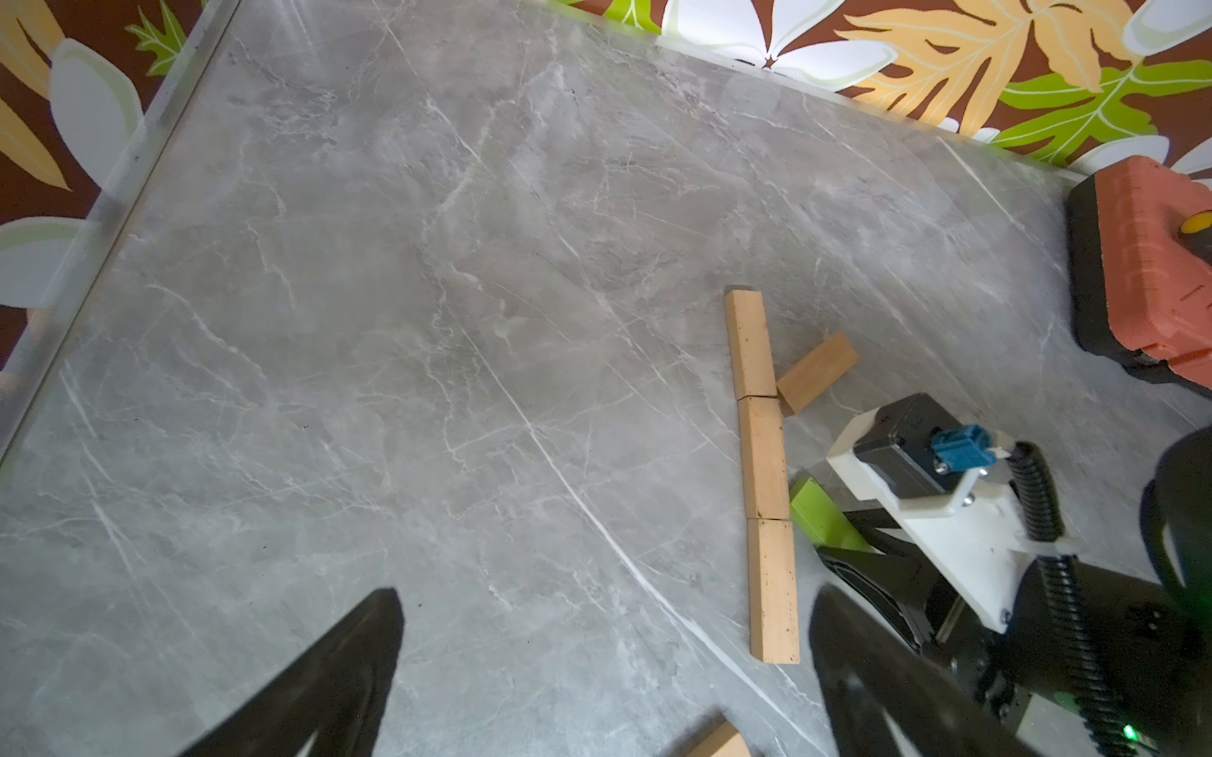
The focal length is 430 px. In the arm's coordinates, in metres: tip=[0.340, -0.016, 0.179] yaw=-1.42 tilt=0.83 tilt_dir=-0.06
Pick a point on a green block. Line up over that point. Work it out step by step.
Green block: pixel (822, 522)
Where the gripper would land: (540, 564)
Offset right in the picture ~ 0.182 m
Offset up in the picture ~ 0.022 m
Picture right, in the arm's axes = (cos(yaw), sin(yaw)) = (cos(-1.42), sin(-1.42)) = (0.150, -0.989)
Picture up, in the arm's axes = (-sin(yaw), cos(yaw)) = (0.989, 0.150)
Move = offset right * picture right + offset up * picture up = 0.182 * (0.150, -0.989) + 0.022 * (0.989, 0.150) = (0.049, -0.177) m
Target = tip + move = (0.340, -0.016) + (0.049, -0.177) = (0.389, -0.193) m
Distance to move = sqrt(0.049**2 + (-0.177)**2) = 0.184 m
Already lined up (within 0.02 m)? 0.184 >= 0.02, so no
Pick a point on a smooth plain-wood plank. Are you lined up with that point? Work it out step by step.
Smooth plain-wood plank: pixel (764, 453)
Where the gripper would land: (540, 564)
Offset right in the picture ~ 0.143 m
Offset up in the picture ~ 0.062 m
Picture right, in the arm's axes = (cos(yaw), sin(yaw)) = (cos(-1.42), sin(-1.42)) = (0.150, -0.989)
Picture up, in the arm's axes = (-sin(yaw), cos(yaw)) = (0.989, 0.150)
Move = offset right * picture right + offset up * picture up = 0.143 * (0.150, -0.989) + 0.062 * (0.989, 0.150) = (0.083, -0.132) m
Target = tip + move = (0.340, -0.016) + (0.083, -0.132) = (0.423, -0.148) m
Distance to move = sqrt(0.083**2 + (-0.132)**2) = 0.156 m
Lined up (within 0.02 m)? 0.156 >= 0.02, so no
